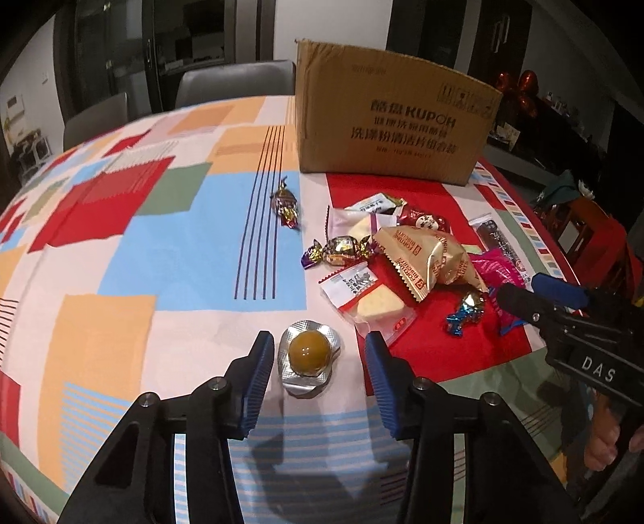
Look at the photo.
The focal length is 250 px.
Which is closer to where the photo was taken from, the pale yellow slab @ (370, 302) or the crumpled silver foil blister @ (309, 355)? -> The nearer one is the crumpled silver foil blister.
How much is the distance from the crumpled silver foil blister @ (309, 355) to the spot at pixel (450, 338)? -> Looks like 10.1 centimeters.
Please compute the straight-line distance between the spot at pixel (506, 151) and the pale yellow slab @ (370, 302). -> Close to 266.8 centimeters.
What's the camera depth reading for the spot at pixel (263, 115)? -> Depth: 40.7 centimeters.
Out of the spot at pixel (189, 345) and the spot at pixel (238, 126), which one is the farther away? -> The spot at pixel (238, 126), by depth.
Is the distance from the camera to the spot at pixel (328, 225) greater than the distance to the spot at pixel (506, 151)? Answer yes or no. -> No.
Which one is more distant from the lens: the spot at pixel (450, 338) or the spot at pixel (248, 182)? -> Probably the spot at pixel (248, 182).
